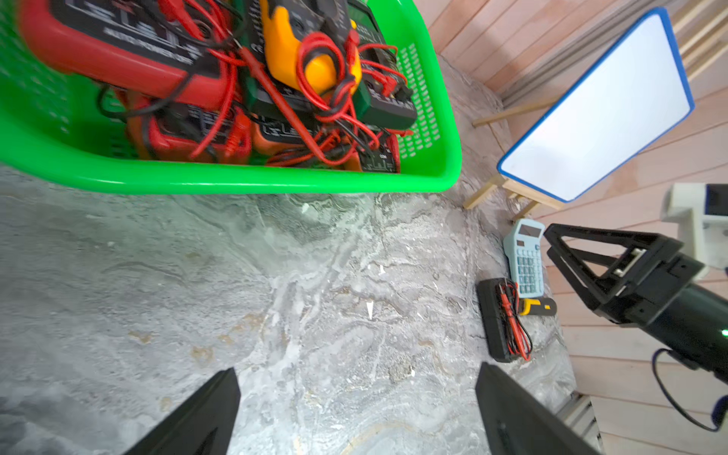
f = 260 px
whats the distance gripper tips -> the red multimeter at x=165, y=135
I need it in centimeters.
About 17.7 centimeters.
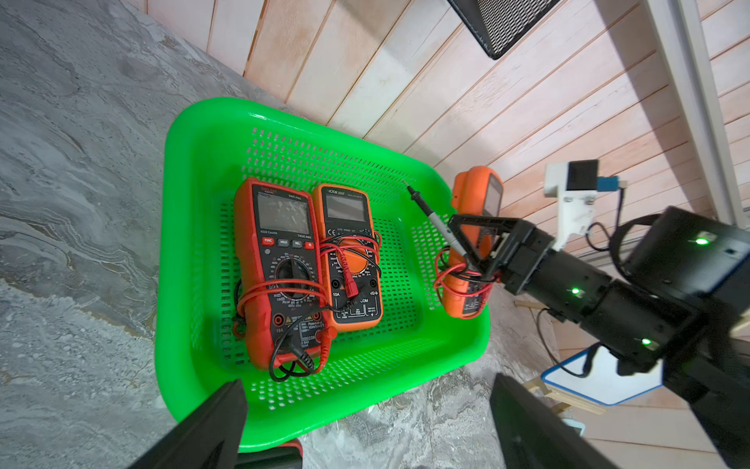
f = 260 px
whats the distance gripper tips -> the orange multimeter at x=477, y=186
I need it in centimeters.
About 27.7 centimeters.
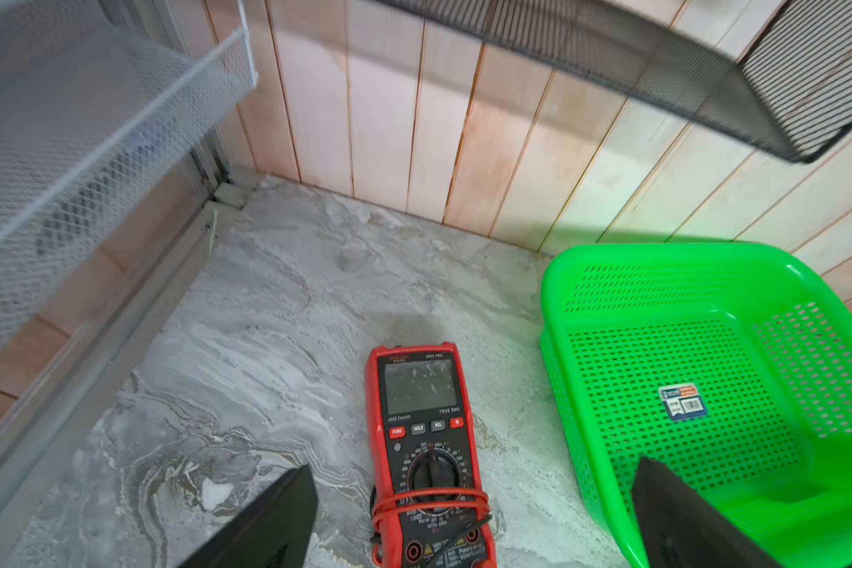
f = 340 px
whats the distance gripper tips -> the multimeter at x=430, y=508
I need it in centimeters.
About 16.2 centimeters.
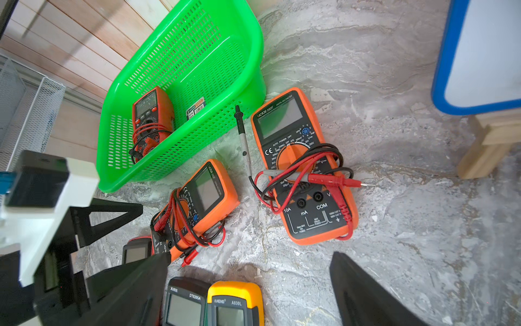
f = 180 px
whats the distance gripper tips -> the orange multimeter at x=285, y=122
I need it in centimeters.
About 17.5 centimeters.
